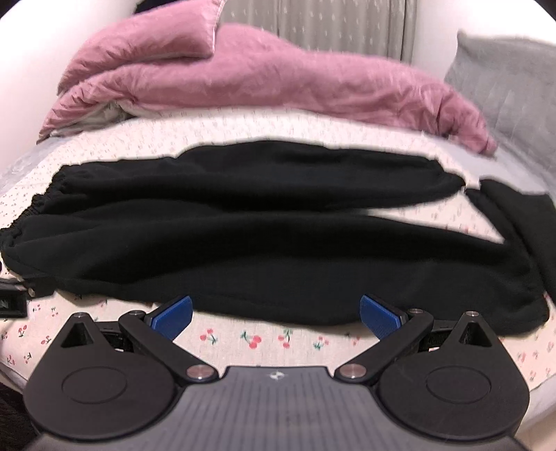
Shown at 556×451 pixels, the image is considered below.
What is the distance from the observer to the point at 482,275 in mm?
231

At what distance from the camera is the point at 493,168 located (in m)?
0.567

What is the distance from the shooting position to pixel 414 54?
177.8 cm

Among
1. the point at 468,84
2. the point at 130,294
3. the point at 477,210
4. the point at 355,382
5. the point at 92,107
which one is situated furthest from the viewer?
the point at 468,84

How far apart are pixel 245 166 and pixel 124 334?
36.2 centimetres

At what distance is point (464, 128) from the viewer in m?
0.647

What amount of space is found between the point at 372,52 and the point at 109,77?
2277 mm

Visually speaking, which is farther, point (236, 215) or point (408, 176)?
point (408, 176)

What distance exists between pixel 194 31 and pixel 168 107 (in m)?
0.271

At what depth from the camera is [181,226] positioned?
23.3 cm

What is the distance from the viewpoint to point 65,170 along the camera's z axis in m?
0.363

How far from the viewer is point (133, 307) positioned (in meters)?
0.208

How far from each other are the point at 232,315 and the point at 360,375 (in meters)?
0.168

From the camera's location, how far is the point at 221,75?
0.625 m

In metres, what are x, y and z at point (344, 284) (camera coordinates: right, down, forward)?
(0.063, 0.044, 0.232)

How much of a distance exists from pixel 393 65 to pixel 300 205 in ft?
2.621

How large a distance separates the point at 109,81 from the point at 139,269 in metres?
0.781

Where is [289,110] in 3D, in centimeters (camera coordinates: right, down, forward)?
(3.8, -37.1, 68.8)

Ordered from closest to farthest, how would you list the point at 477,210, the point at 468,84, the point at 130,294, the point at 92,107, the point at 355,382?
the point at 355,382, the point at 130,294, the point at 477,210, the point at 92,107, the point at 468,84

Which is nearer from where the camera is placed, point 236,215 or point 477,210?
point 236,215

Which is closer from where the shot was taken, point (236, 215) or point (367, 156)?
point (236, 215)

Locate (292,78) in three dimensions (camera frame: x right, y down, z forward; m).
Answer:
(0.044, -0.456, 0.641)

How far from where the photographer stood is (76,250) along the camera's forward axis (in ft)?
0.713
